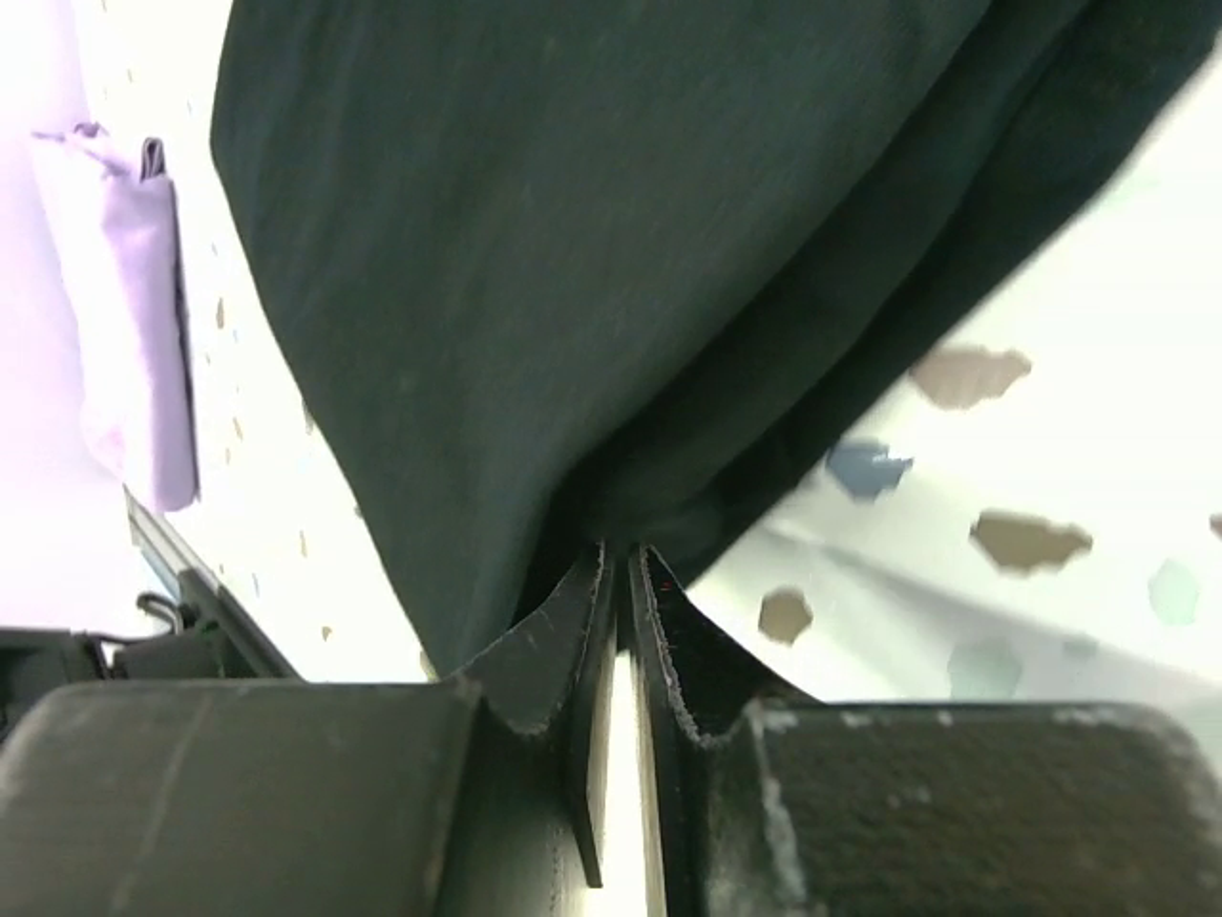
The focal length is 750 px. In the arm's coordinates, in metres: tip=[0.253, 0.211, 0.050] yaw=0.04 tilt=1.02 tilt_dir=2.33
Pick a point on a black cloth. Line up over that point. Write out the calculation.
Black cloth: at (592, 258)
Going straight down, the gripper lands at: (708, 536)
Gap right in the image ≈ -0.011 m
Gap up in the image ≈ 0.058 m
Image right, in the arm's axes = (cos(yaw), sin(yaw)) = (cos(0.04), sin(0.04)) = (0.999, 0.040)
Image up, in the arm's axes = (-sin(yaw), cos(yaw)) = (-0.040, 0.999)
Move = gap right * image right + gap up * image up = -0.011 * (0.999, 0.040) + 0.058 * (-0.040, 0.999) = (-0.013, 0.058) m
New position = tip + move = (0.253, 0.211) + (-0.013, 0.058) = (0.240, 0.269) m
Length of the move = sqrt((-0.013)^2 + 0.058^2) = 0.059 m
Lined up before the move (within 0.02 m)? 0.059 >= 0.02, so no
